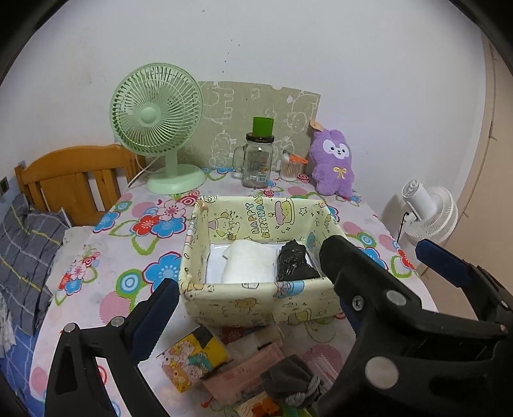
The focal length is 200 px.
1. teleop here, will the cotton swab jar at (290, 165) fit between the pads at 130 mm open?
yep
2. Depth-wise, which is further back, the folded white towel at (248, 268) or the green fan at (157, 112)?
the green fan
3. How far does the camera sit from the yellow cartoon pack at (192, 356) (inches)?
approximately 6.1 in
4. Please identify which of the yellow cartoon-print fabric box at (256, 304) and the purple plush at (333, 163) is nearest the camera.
the yellow cartoon-print fabric box
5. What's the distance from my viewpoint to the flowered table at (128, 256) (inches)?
approximately 11.3 in
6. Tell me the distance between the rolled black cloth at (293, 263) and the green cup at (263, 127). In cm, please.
approximately 33.5 cm
